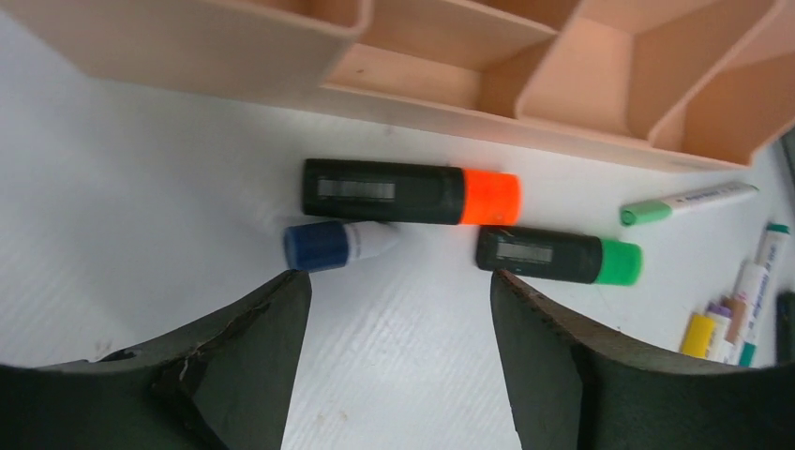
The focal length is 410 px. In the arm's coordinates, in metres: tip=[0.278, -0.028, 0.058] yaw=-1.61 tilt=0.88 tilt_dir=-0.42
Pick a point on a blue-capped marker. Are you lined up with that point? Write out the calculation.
Blue-capped marker: at (326, 244)
Where the gripper would land if lowered straight down: (361, 261)
Gap right in the picture ≈ -0.019 m
Gap up in the picture ≈ 0.011 m
Picture right, in the arm's axes = (cos(yaw), sin(yaw)) = (cos(-1.61), sin(-1.61)) = (-0.039, -0.999)
Picture up, in the arm's axes = (-sin(yaw), cos(yaw)) = (0.999, -0.039)
Move = gap right × picture right + gap up × picture up = -0.019 × (-0.039, -0.999) + 0.011 × (0.999, -0.039) = (0.012, 0.019) m
Goal = tip + move = (0.278, -0.028) + (0.012, 0.019) = (0.290, -0.009) m
Distance to move = √(0.012² + 0.019²) = 0.022 m
Lined up (within 0.02 m)? 0.022 ≥ 0.02, so no
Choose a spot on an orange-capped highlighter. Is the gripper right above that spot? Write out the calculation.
Orange-capped highlighter: at (354, 189)
Where the gripper would land if lowered straight down: (361, 261)
Gap right in the picture ≈ -0.006 m
Gap up in the picture ≈ 0.033 m
Picture right, in the arm's axes = (cos(yaw), sin(yaw)) = (cos(-1.61), sin(-1.61)) = (-0.039, -0.999)
Picture up, in the arm's axes = (-sin(yaw), cos(yaw)) = (0.999, -0.039)
Move = gap right × picture right + gap up × picture up = -0.006 × (-0.039, -0.999) + 0.033 × (0.999, -0.039) = (0.033, 0.005) m
Goal = tip + move = (0.278, -0.028) + (0.033, 0.005) = (0.311, -0.023) m
Distance to move = √(0.033² + 0.005²) = 0.033 m
Lined up (within 0.02 m)? 0.033 ≥ 0.02, so no
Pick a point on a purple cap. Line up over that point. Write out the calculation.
Purple cap: at (719, 309)
Where the gripper would land if lowered straight down: (361, 261)
Gap right in the picture ≈ 0.255 m
Gap up in the picture ≈ -0.049 m
Picture right, in the arm's axes = (cos(yaw), sin(yaw)) = (cos(-1.61), sin(-1.61)) = (-0.039, -0.999)
Picture up, in the arm's axes = (-sin(yaw), cos(yaw)) = (0.999, -0.039)
Move = gap right × picture right + gap up × picture up = 0.255 × (-0.039, -0.999) + (-0.049) × (0.999, -0.039) = (-0.059, -0.253) m
Goal = tip + move = (0.278, -0.028) + (-0.059, -0.253) = (0.219, -0.281) m
Distance to move = √((-0.059)² + (-0.253)²) = 0.260 m
Lined up to begin with (within 0.02 m)? 0.260 ≥ 0.02, so no
